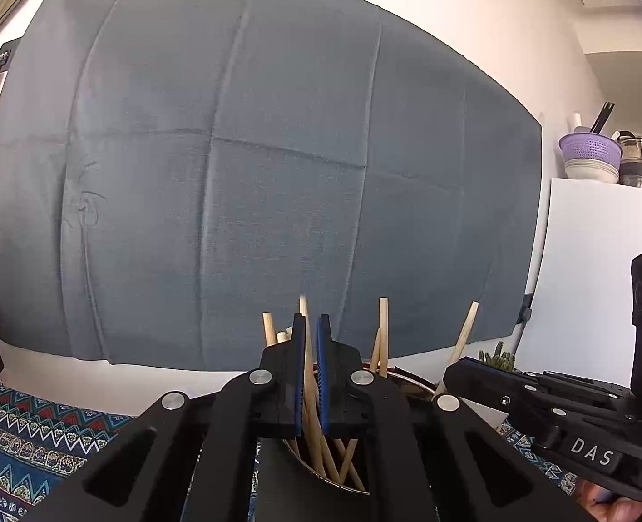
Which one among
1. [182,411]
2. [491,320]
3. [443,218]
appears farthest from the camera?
[491,320]

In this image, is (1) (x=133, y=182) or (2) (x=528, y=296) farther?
(2) (x=528, y=296)

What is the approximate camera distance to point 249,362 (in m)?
0.371

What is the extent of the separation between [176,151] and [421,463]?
338 millimetres

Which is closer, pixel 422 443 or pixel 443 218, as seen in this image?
pixel 422 443

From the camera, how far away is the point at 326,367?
0.277ft

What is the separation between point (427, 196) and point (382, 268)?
0.138 meters

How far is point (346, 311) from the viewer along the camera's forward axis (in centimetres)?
40.6

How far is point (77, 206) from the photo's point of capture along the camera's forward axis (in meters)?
0.238

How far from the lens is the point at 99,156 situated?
236 mm

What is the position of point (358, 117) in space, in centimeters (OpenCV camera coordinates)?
(5.3, -19.7, 34.8)

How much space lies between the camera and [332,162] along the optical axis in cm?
34.7

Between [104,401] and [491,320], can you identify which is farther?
[491,320]

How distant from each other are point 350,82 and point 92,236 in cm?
39.4

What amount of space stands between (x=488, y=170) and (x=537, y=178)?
10.74 inches

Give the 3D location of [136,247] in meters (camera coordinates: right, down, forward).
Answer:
(-0.217, -0.015, 0.279)

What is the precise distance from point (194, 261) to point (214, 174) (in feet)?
0.346

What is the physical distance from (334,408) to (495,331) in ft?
2.334

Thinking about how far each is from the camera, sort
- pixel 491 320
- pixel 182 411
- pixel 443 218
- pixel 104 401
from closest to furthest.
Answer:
pixel 182 411, pixel 104 401, pixel 443 218, pixel 491 320

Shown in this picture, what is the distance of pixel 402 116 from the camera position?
373 mm

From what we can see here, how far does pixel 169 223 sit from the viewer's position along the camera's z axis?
0.288 meters

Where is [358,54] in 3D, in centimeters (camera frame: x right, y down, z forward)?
(5.9, -29.9, 32.5)

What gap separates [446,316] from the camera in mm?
505
